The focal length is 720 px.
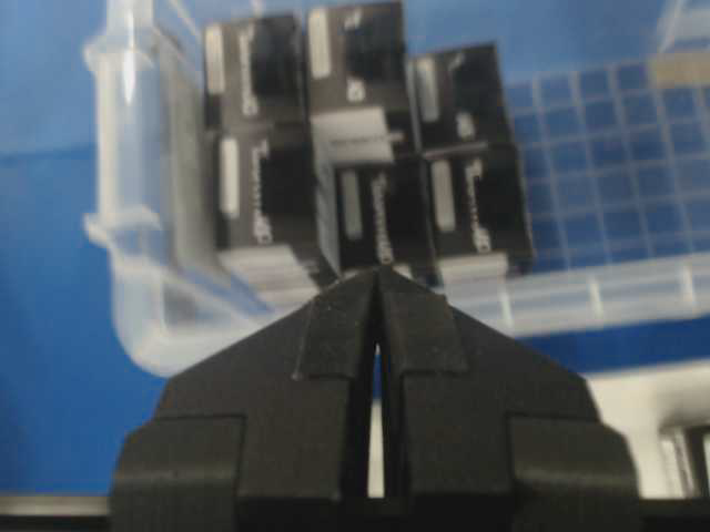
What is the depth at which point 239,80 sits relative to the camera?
34.8cm

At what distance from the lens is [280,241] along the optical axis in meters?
0.325

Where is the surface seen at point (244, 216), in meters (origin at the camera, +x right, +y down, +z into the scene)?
(-0.049, -0.027, 0.331)

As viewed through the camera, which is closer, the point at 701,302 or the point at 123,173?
the point at 701,302

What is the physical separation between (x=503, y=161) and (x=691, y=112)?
13.4 cm

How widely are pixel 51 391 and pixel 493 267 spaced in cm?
27.3

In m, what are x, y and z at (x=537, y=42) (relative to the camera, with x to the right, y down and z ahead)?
(0.107, -0.134, 0.413)

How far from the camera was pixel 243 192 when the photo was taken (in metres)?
0.334

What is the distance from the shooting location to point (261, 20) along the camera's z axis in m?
0.355

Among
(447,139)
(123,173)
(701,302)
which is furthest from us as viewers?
(447,139)

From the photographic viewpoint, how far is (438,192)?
37.9 centimetres

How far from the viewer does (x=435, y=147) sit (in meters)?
0.385

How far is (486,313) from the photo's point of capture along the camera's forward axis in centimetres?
25.2

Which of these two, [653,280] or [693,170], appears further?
[693,170]

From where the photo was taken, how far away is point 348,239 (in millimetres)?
380

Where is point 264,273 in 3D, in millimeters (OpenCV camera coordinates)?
(-42, -2, 351)

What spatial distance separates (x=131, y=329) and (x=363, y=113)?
146mm

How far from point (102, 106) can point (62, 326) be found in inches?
7.52

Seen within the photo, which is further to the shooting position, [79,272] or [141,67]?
[79,272]

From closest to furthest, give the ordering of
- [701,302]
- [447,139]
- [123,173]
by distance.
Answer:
[701,302]
[123,173]
[447,139]

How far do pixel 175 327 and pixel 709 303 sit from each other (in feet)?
0.631

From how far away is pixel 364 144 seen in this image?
1.201ft
